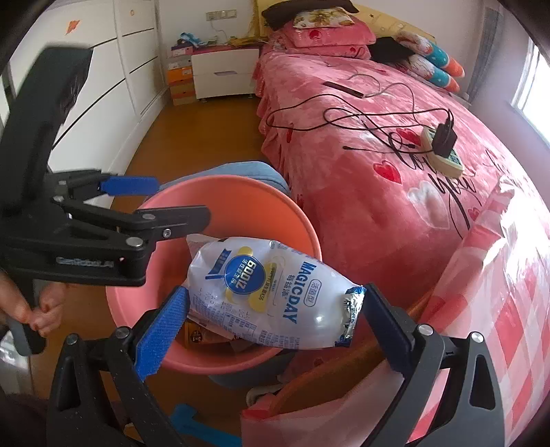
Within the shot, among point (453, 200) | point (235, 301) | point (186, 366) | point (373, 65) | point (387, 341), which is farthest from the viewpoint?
point (373, 65)

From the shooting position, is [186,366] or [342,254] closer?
[186,366]

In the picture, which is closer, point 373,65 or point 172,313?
point 172,313

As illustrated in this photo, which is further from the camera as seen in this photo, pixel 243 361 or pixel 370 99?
pixel 370 99

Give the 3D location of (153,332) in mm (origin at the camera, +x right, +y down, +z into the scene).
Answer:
(-51, 43, 68)

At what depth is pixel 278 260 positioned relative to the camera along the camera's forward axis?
11.0 centimetres

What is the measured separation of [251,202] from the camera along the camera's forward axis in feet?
0.829

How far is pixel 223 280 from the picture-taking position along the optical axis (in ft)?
0.344

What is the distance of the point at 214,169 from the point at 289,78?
0.599 metres

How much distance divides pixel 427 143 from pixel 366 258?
379 mm

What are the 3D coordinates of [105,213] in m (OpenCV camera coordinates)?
(-0.078, -0.007, 0.073)

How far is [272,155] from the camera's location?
72.2 centimetres

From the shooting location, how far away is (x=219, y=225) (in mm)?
295

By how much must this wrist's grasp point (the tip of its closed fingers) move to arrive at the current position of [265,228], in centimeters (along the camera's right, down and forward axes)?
(-1.6, -3.6, 13.7)

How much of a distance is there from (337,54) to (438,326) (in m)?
1.608

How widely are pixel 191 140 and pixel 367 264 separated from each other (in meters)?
1.242

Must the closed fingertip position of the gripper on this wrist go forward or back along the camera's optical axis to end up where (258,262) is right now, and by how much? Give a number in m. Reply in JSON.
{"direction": "back", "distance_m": 0.019}

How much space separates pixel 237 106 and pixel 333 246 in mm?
1510

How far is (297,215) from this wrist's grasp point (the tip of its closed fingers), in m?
0.103

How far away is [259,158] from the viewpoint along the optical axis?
1054 millimetres

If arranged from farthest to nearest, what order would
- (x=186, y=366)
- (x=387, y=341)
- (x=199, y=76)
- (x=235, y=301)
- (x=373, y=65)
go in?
1. (x=199, y=76)
2. (x=373, y=65)
3. (x=186, y=366)
4. (x=235, y=301)
5. (x=387, y=341)

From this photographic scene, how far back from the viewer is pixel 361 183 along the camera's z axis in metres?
0.296

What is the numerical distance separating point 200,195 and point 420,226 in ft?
0.976

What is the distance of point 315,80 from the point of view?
1.954 ft

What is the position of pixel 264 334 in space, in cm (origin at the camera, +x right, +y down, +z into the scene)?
(-0.6, 5.1, 9.3)

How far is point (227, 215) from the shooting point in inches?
11.07

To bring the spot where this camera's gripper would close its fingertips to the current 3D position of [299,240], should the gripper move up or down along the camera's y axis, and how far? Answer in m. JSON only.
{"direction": "up", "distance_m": 0.023}
